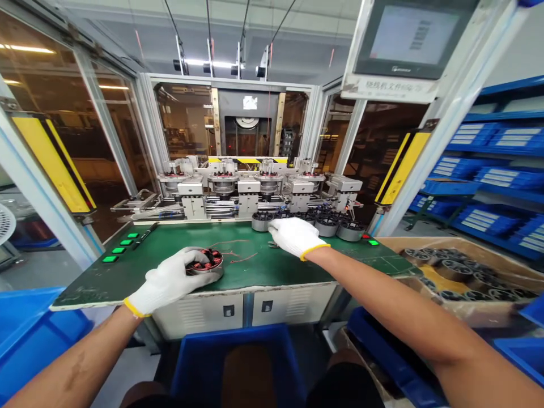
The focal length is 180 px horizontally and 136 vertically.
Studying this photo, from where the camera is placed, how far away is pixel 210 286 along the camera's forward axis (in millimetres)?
331

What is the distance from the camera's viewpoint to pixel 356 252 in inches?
18.72

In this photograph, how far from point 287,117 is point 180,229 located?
4.746ft

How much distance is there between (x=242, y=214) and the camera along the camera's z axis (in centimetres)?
54.5

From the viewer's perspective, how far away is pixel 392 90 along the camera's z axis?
1.303ft

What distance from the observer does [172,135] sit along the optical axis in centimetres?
589.0

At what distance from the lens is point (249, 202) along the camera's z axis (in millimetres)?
512

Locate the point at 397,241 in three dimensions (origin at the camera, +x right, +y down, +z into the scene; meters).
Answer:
(0.421, 0.170, 0.641)

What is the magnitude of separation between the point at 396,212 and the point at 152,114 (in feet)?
4.05

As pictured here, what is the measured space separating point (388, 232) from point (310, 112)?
918mm

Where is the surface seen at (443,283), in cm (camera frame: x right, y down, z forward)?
(51.0, 31.7, 58.3)

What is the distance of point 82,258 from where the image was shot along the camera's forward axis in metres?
0.44

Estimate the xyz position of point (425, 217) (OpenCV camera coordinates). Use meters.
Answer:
(2.073, 0.248, 2.626)

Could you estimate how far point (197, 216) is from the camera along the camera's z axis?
0.51 m

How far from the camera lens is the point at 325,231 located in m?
0.52

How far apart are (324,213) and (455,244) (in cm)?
49.4

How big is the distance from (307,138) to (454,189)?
6.295 ft

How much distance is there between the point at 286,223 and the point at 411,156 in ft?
1.33
